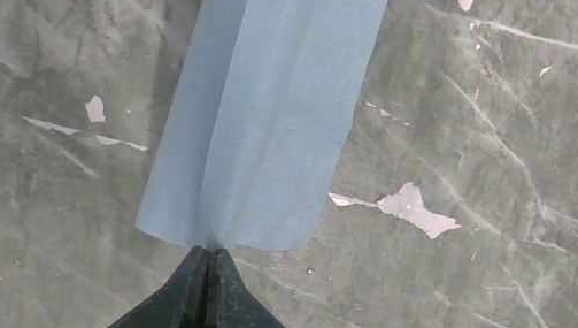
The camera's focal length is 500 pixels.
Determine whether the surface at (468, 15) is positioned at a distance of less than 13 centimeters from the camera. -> No.
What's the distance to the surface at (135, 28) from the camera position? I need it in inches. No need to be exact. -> It's about 6 inches away.
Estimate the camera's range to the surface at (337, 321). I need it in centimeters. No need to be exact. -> Somewhere near 21 centimeters.
